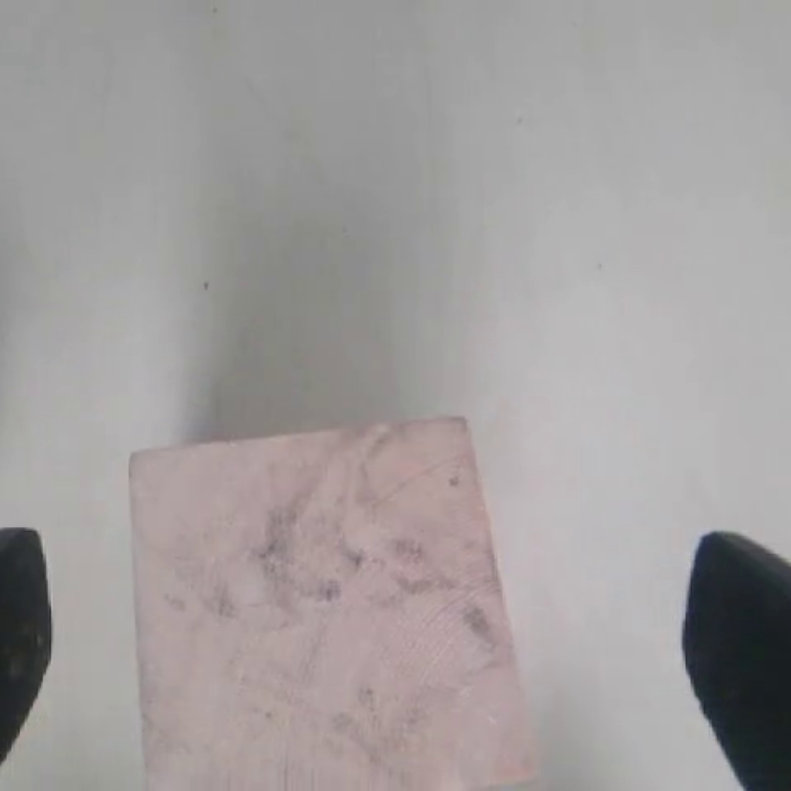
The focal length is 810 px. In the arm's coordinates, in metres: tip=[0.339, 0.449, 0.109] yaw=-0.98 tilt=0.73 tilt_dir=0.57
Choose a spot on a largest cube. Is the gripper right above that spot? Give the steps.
Largest cube: at (327, 602)
Going straight down, the gripper lands at: (351, 612)
Gap right in the picture ~ -0.005 m
Gap up in the picture ~ 0.001 m
Picture right, in the arm's axes = (cos(yaw), sin(yaw)) = (cos(-0.98), sin(-0.98)) = (0.557, -0.830)
Picture up, in the arm's axes = (-sin(yaw), cos(yaw)) = (0.830, 0.557)
Move = gap right * picture right + gap up * picture up = -0.005 * (0.557, -0.830) + 0.001 * (0.830, 0.557) = (-0.002, 0.005) m
New position = tip + move = (0.339, 0.449) + (-0.002, 0.005) = (0.337, 0.454) m
Distance to move = sqrt((-0.002)**2 + 0.005**2) = 0.005 m
Lined up (within 0.02 m)? 0.005 < 0.02, so yes
